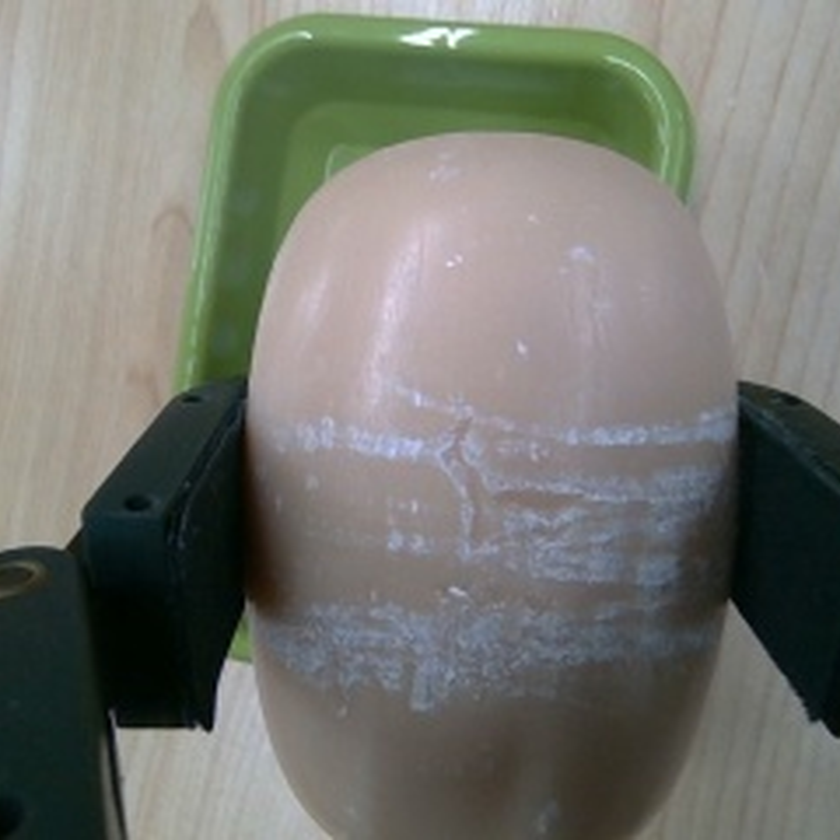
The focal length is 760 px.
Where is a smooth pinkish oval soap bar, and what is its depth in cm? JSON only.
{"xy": [491, 390], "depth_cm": 7.0}
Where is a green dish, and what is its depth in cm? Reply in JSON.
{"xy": [344, 85], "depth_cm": 15.0}
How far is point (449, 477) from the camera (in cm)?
7.1
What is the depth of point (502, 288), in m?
0.071
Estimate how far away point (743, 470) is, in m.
0.084
